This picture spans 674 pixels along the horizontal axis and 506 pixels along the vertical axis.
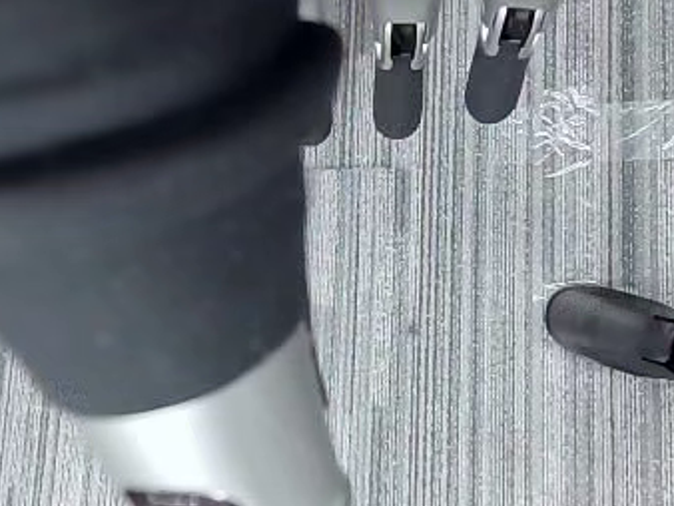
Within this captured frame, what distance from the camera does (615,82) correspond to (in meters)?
0.575

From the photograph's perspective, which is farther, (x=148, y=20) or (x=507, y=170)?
(x=507, y=170)

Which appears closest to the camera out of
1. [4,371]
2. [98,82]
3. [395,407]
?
[98,82]

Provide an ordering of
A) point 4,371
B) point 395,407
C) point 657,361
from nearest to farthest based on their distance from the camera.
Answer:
1. point 657,361
2. point 395,407
3. point 4,371

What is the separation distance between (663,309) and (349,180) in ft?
1.044

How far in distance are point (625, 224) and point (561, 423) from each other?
193 mm

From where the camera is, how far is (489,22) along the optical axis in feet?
0.477

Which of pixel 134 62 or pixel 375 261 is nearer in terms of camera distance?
pixel 134 62

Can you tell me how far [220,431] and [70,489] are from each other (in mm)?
744

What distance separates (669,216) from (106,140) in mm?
600

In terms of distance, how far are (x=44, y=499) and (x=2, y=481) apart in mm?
66

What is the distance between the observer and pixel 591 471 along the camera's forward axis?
0.553 metres

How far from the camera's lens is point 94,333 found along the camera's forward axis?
5.1cm

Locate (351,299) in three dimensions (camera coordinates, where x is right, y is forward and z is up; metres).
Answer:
(0.014, 0.629, -0.048)

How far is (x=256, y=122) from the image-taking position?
0.051 m

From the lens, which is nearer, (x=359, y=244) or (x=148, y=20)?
(x=148, y=20)

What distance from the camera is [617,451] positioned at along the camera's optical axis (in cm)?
54.9

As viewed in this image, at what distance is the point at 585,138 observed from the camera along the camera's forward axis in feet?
1.898

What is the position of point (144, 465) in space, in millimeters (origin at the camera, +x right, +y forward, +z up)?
(-18, 57, -20)

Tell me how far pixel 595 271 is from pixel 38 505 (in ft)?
2.175

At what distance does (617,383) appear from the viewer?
1.817 ft

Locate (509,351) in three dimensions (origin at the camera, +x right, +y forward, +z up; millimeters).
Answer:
(163, 582, -94)

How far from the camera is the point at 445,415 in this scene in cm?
59.3
